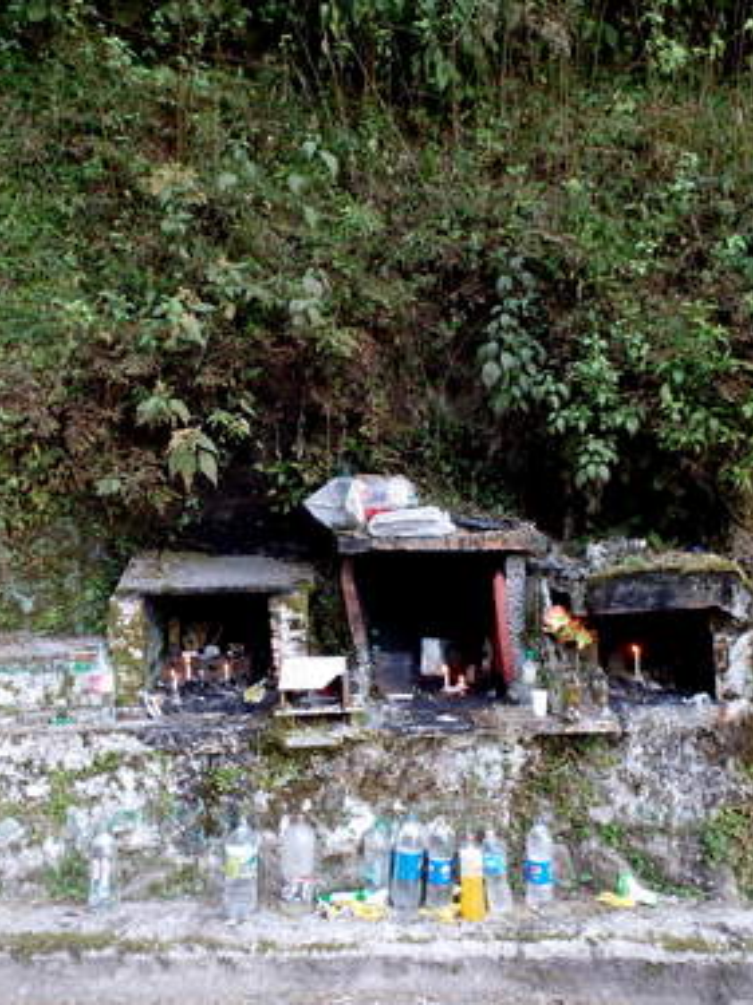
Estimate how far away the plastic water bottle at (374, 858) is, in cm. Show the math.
Edges: (377, 816), (373, 891)
Actual size: about 38.4 cm
Apparent size = sqrt((377 - 373)^2 + (891 - 816)^2) = 75 px
Focal length: about 760 px
Distance from the camera = focal length * actual size / apparent size = 760 * 38.4 / 75 = 389.1 cm
